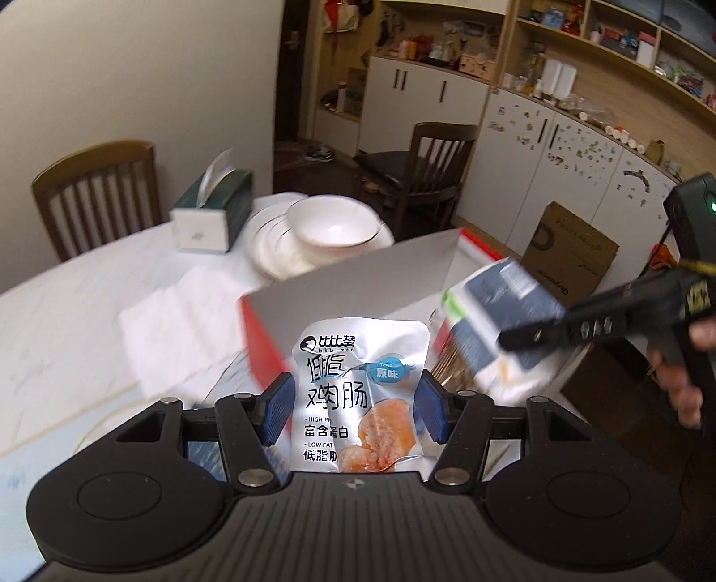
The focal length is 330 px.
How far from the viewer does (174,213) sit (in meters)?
0.419

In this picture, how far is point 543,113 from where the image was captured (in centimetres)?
136.8

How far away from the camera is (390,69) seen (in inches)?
77.05

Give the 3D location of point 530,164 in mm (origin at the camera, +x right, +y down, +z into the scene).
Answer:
(969, -735, 1556)

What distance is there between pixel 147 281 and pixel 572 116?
1.898 meters

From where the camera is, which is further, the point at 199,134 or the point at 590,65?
the point at 590,65

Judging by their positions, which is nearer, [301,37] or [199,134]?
[199,134]

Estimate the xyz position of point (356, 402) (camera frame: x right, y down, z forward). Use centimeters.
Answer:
(0.1, 4.5, 14.2)

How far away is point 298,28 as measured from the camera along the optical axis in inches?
85.18

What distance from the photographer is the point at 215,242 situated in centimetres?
45.4

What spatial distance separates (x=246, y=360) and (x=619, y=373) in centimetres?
188.5

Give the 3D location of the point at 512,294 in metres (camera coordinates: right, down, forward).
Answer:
(0.123, -0.003, 0.241)

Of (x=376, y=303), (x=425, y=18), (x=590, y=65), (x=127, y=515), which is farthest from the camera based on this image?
(x=425, y=18)

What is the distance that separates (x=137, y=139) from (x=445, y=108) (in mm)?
1723

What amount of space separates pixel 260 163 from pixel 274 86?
12.99 inches

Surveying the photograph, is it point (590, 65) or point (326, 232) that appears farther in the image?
point (590, 65)

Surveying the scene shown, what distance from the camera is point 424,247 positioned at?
37.5 centimetres

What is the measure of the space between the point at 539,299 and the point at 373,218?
0.824 feet

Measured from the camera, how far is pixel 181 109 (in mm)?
886

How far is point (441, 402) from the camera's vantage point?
107 mm

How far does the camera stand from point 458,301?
0.897ft

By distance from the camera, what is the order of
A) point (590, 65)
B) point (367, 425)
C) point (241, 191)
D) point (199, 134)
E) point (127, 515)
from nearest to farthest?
point (127, 515) → point (367, 425) → point (241, 191) → point (199, 134) → point (590, 65)

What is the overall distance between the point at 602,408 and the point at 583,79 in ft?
5.817
